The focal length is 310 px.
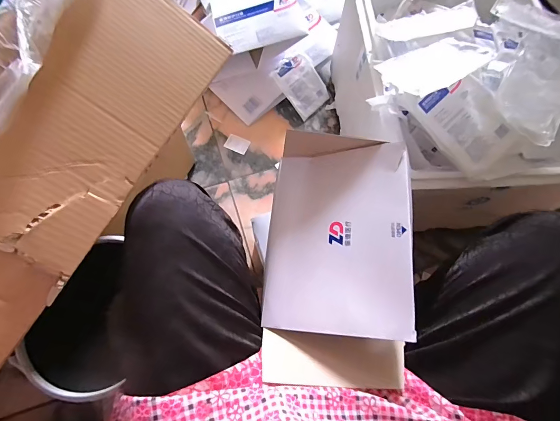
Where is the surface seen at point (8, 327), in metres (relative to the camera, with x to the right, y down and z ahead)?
(-0.258, 0.110, 0.292)

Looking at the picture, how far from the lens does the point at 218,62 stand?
1.425 ft

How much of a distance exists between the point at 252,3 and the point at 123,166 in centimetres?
83.7

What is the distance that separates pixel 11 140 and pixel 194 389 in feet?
1.032

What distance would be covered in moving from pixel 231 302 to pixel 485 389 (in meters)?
0.295

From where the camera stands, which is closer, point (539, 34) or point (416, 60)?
point (416, 60)

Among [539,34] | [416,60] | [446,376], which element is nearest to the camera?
[446,376]

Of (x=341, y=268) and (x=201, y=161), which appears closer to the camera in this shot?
(x=341, y=268)

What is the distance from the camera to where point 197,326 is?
1.078 feet

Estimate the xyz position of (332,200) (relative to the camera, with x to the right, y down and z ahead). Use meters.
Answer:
(0.076, -0.014, 0.444)

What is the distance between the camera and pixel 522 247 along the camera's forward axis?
0.369m

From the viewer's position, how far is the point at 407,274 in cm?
36.0

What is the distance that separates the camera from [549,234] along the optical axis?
1.170 feet

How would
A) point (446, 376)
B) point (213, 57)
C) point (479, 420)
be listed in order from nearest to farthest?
point (479, 420), point (446, 376), point (213, 57)

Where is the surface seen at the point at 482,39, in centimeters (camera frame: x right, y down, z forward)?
(37.2, -31.3, 56.5)

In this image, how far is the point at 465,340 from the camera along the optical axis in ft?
1.179

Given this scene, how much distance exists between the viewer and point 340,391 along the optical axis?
1.097 ft

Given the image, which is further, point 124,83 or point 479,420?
point 124,83

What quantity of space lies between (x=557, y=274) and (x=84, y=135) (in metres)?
0.547

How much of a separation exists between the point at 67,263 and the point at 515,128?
66.8cm

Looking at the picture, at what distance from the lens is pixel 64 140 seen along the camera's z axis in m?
0.337

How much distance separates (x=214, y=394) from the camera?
314 mm

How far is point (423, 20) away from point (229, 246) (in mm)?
634
